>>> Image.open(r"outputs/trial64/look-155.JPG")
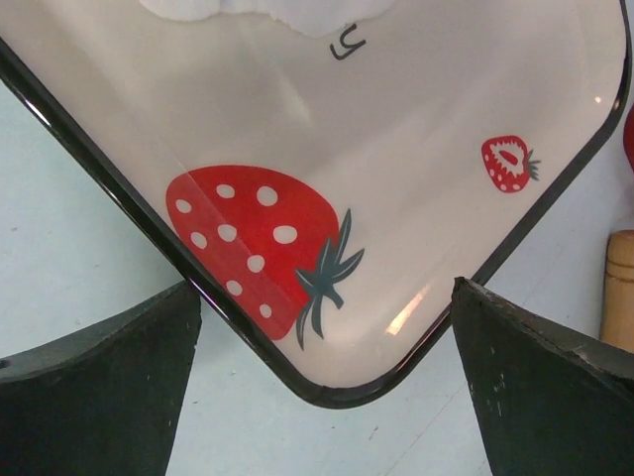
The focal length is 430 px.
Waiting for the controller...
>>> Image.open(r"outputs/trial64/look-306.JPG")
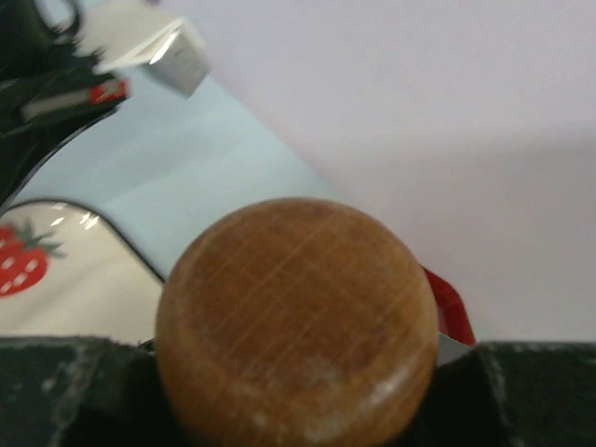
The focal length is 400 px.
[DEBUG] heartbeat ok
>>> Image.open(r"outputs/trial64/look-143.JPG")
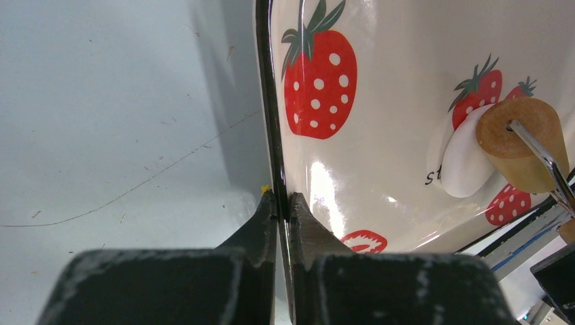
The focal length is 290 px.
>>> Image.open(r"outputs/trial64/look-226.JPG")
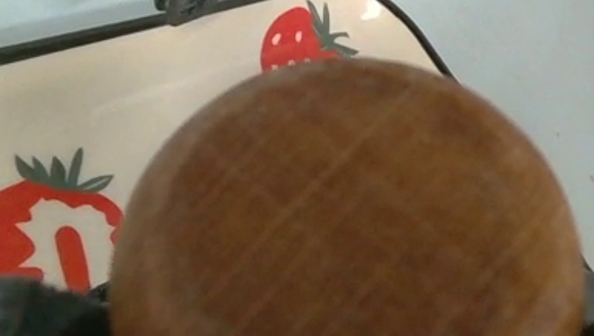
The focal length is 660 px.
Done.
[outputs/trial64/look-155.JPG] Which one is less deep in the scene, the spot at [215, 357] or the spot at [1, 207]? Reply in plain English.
The spot at [1, 207] is nearer.
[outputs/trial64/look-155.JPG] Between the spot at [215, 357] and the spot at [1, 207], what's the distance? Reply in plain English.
Roughly 82 mm in a straight line.
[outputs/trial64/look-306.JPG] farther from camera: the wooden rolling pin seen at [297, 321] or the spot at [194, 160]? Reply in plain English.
It's the spot at [194, 160].
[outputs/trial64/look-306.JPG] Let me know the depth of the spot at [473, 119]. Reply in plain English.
Maybe 499 mm.
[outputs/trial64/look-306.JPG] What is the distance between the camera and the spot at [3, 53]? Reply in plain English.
The depth is 166 mm.
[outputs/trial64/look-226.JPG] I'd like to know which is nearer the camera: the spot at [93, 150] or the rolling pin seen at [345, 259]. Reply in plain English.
That's the rolling pin seen at [345, 259].
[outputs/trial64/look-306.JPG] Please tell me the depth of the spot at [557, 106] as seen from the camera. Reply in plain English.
Around 460 mm.
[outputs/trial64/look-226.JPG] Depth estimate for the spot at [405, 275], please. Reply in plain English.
59 mm.
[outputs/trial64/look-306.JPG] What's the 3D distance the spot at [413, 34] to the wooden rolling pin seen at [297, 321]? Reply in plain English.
Looks like 506 mm.
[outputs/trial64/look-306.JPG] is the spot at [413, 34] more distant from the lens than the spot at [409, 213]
No
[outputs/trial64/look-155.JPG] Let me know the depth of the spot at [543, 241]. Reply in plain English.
Roughly 255 mm.
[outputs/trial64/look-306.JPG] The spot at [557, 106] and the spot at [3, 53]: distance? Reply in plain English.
The distance is about 522 mm.
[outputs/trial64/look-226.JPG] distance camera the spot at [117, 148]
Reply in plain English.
Estimated at 212 mm.
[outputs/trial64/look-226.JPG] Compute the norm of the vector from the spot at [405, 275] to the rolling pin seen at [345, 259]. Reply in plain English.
They're about 6 mm apart.
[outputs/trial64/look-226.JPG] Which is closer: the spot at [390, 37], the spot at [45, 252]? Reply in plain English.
The spot at [45, 252] is nearer the lens.
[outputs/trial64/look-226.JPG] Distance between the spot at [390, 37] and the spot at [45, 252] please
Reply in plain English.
approx 191 mm
